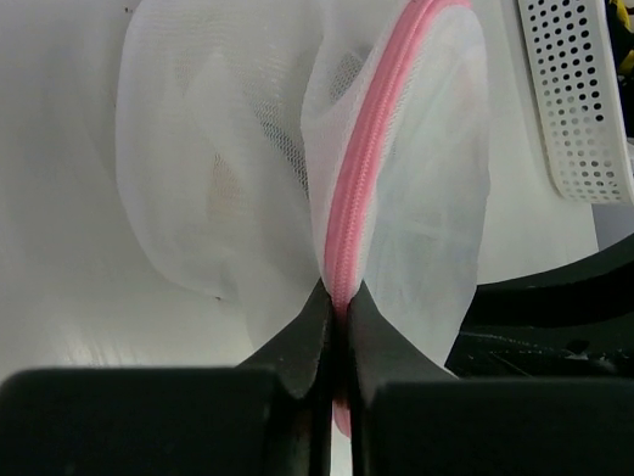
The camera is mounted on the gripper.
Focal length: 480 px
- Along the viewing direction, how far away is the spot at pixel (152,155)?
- Its depth is about 21.3 centimetres.
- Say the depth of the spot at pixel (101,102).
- I'd say 20.5 centimetres.
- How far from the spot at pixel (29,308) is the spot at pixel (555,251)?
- Close to 51.0 centimetres.
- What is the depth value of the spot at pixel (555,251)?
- Depth: 52.6 centimetres.
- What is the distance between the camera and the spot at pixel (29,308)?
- 18.5 centimetres from the camera.
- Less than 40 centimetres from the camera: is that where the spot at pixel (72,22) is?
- yes
